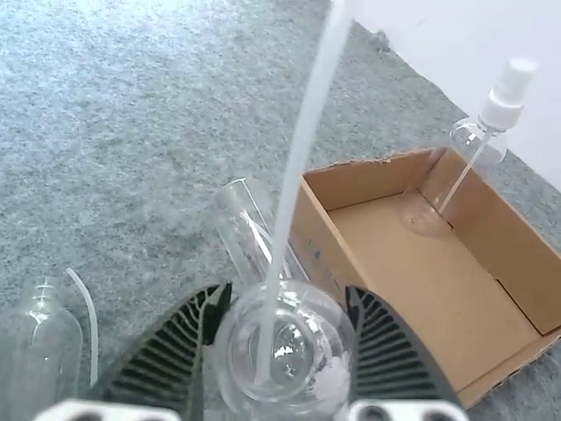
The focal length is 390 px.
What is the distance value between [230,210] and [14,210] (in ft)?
0.44

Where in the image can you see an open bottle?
[285, 351]

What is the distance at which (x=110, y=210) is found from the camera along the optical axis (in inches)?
10.23

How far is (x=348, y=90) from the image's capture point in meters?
0.48

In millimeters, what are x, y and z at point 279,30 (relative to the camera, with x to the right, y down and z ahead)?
(-11, -211, 461)

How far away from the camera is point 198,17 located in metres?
0.43

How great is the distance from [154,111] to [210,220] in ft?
0.39

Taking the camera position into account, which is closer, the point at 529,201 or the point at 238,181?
the point at 238,181

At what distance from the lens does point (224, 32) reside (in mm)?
430

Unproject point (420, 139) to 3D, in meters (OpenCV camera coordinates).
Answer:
(0.148, -0.080, 0.444)

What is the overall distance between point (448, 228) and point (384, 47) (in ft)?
1.11

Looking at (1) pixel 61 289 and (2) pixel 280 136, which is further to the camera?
(2) pixel 280 136

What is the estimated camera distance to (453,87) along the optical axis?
0.52m

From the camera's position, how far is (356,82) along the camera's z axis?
1.615 ft

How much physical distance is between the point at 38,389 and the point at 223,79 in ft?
0.95

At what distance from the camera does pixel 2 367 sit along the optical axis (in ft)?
0.62

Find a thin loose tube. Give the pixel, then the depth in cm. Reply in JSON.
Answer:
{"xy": [94, 335], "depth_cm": 20.8}

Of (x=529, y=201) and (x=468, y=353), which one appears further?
(x=529, y=201)

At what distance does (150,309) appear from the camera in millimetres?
223
